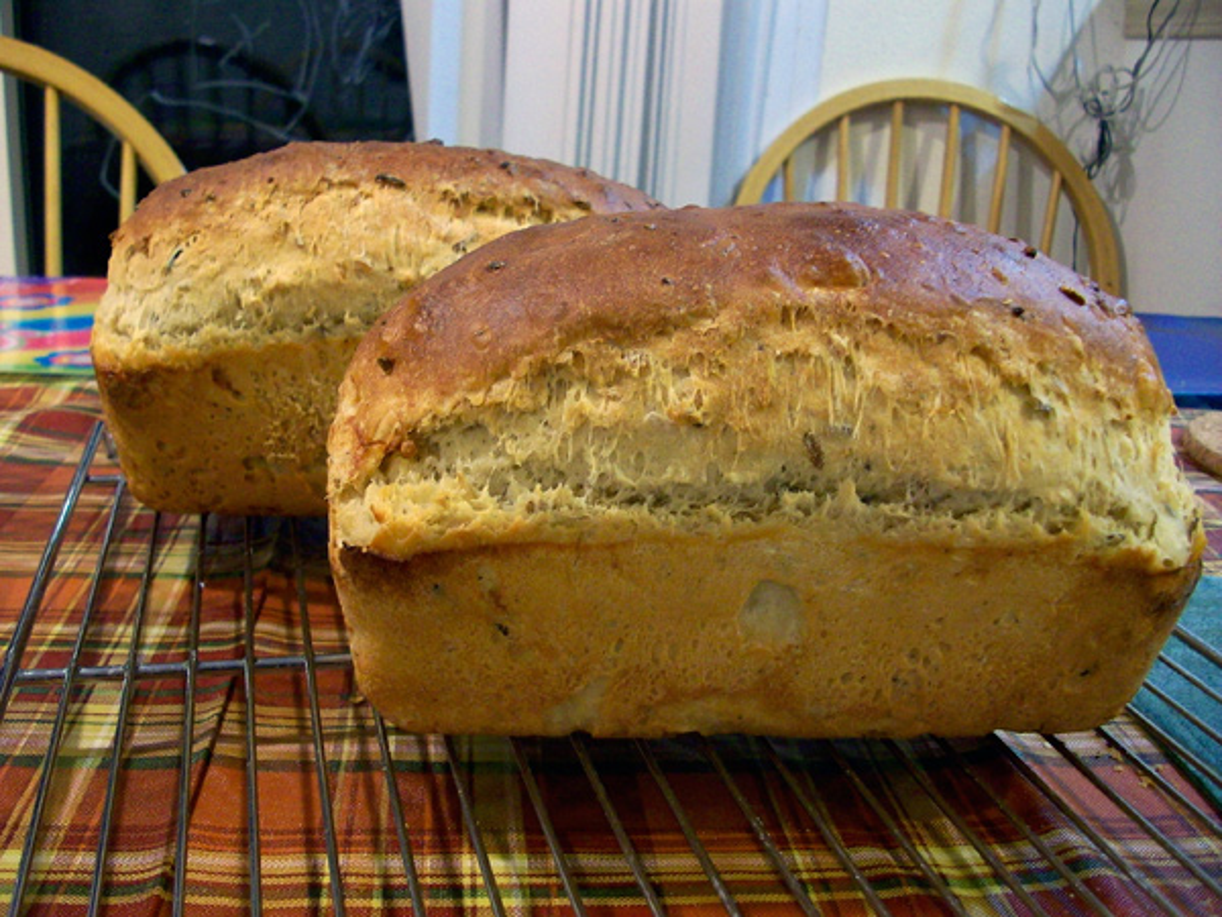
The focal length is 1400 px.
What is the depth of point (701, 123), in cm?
127.3
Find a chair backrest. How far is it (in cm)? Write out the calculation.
Pixel: (968, 170)
Endpoints: (789, 129), (1106, 210)
Size in pixels = sqrt((1106 - 789)**2 + (210 - 129)**2) = 327 px
Physical size ~ 33.0 cm
Depth = focal length * physical size / size in pixels = 1400 * 33.0 / 327 = 141.3 cm
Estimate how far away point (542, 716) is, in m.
0.64
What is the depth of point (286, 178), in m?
0.77
